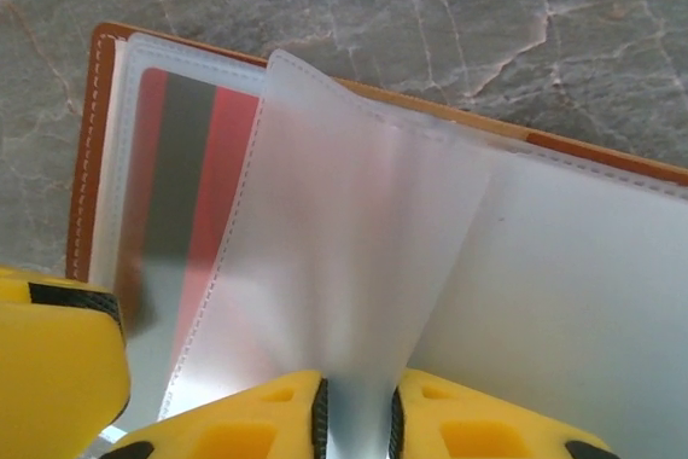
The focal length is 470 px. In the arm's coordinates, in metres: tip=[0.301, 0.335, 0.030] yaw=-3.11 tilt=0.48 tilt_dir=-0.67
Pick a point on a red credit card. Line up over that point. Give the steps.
Red credit card: at (226, 168)
Where the gripper would land: (359, 389)
Gap right in the picture ~ -0.033 m
Gap up in the picture ~ 0.042 m
Picture right, in the arm's axes = (cos(yaw), sin(yaw)) = (cos(-3.11), sin(-3.11)) = (-1.000, -0.032)
Picture up, in the arm's axes = (-sin(yaw), cos(yaw)) = (0.032, -1.000)
Move = gap right * picture right + gap up * picture up = -0.033 * (-1.000, -0.032) + 0.042 * (0.032, -1.000) = (0.034, -0.041) m
Target = tip + move = (0.301, 0.335) + (0.034, -0.041) = (0.335, 0.294) m
Distance to move = sqrt(0.034**2 + (-0.041)**2) = 0.053 m
Lined up before moving (within 0.02 m)? 0.053 >= 0.02, so no
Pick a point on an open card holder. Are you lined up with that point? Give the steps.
Open card holder: at (97, 156)
Where the gripper would land: (359, 389)
Gap right in the picture ~ -0.073 m
Gap up in the picture ~ 0.044 m
Picture right, in the arm's axes = (cos(yaw), sin(yaw)) = (cos(-3.11), sin(-3.11)) = (-1.000, -0.032)
Picture up, in the arm's axes = (-sin(yaw), cos(yaw)) = (0.032, -1.000)
Move = gap right * picture right + gap up * picture up = -0.073 * (-1.000, -0.032) + 0.044 * (0.032, -1.000) = (0.074, -0.042) m
Target = tip + move = (0.301, 0.335) + (0.074, -0.042) = (0.375, 0.293) m
Distance to move = sqrt(0.074**2 + (-0.042)**2) = 0.085 m
Lined up (within 0.02 m)? 0.085 >= 0.02, so no
